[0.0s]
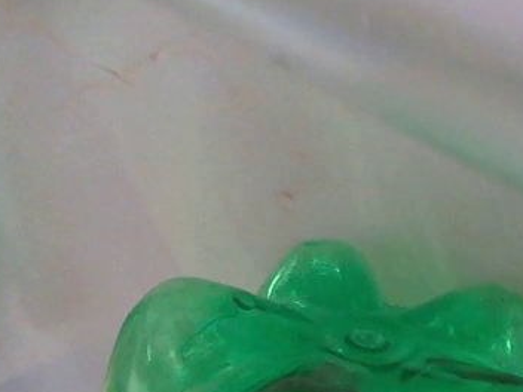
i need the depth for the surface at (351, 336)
Around 0.074 m
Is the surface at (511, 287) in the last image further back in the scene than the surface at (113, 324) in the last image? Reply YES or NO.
NO
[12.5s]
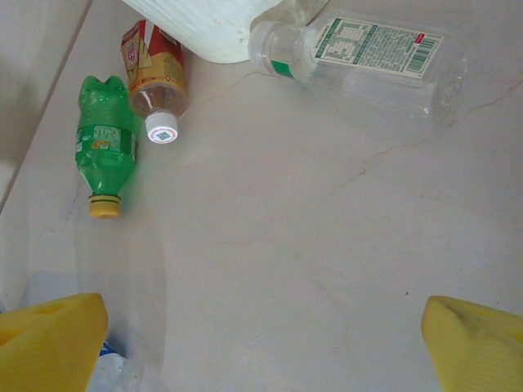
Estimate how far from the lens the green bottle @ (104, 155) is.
Around 0.340 m
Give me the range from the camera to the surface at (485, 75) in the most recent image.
Around 0.211 m
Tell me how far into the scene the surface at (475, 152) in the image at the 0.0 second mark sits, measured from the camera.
Around 0.089 m
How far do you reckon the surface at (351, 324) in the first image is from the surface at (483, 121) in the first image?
Around 0.038 m
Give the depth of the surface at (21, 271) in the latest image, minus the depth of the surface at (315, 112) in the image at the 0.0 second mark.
0.362 m
